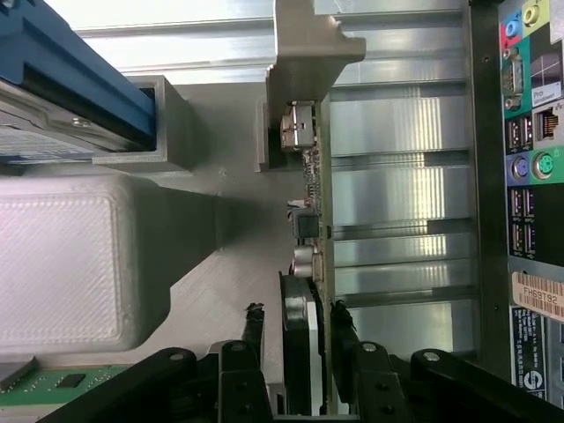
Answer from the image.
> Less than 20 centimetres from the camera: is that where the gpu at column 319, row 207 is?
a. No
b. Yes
b. Yes
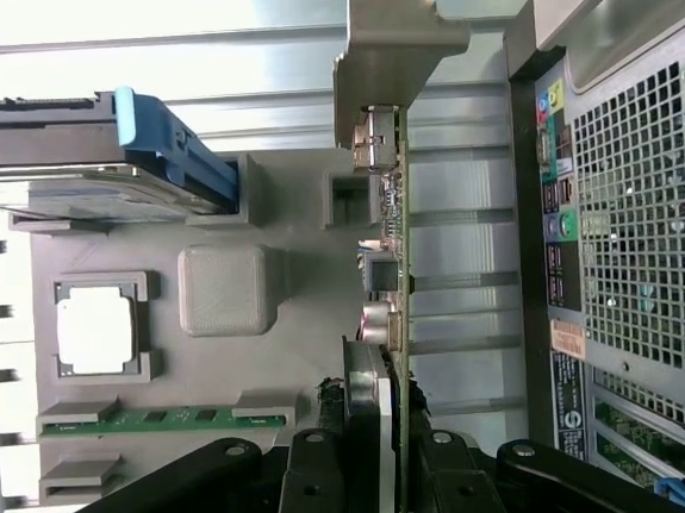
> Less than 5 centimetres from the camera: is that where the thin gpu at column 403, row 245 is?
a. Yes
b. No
b. No
